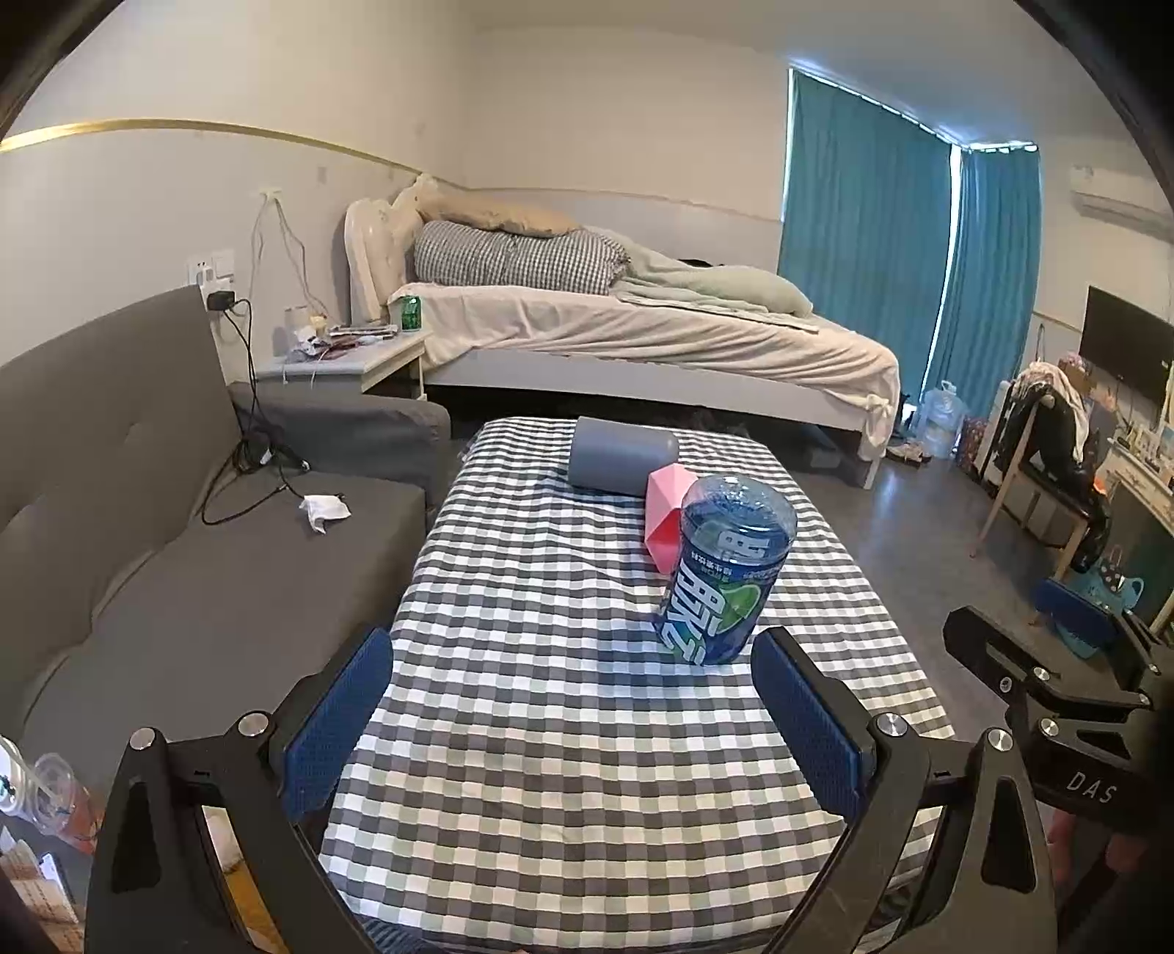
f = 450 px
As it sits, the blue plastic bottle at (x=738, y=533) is 10.7 cm tall.
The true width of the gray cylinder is 9.1 cm.
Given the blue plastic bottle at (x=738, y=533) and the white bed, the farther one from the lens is the white bed.
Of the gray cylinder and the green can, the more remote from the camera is the green can.
